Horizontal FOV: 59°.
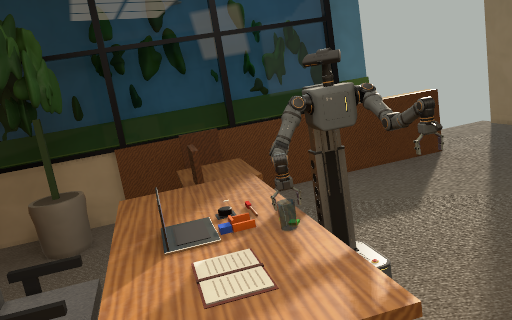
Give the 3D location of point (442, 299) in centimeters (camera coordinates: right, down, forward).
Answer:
(110.0, 82.2, 266.5)

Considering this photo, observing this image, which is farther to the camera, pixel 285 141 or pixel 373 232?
pixel 373 232

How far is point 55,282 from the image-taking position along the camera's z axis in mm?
3845

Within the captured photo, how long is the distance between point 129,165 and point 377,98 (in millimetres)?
3420

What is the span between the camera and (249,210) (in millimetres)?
2458

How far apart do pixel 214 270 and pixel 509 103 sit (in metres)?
6.864

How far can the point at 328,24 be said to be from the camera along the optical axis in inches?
218.32

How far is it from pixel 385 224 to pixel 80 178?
3.353 m

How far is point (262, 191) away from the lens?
279.3cm

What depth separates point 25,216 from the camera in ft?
16.534

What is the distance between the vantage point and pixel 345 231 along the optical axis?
288.3cm

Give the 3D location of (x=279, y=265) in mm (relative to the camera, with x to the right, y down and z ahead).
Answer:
(90, 402, 1723)

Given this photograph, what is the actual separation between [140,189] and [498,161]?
417.7 centimetres

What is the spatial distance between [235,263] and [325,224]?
3.876 ft

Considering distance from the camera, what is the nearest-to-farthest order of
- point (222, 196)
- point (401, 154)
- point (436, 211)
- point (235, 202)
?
point (235, 202) → point (222, 196) → point (436, 211) → point (401, 154)

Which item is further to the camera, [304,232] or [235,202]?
[235,202]

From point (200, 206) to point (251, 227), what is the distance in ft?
1.979

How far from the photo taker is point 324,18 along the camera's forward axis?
5521 millimetres

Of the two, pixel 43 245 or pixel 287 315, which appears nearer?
pixel 287 315

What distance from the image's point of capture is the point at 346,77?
608.4 centimetres

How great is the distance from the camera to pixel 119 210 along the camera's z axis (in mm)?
2894

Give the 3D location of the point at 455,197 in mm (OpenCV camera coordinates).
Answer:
(1905, 358, 4317)

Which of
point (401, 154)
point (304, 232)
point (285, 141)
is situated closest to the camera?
point (304, 232)
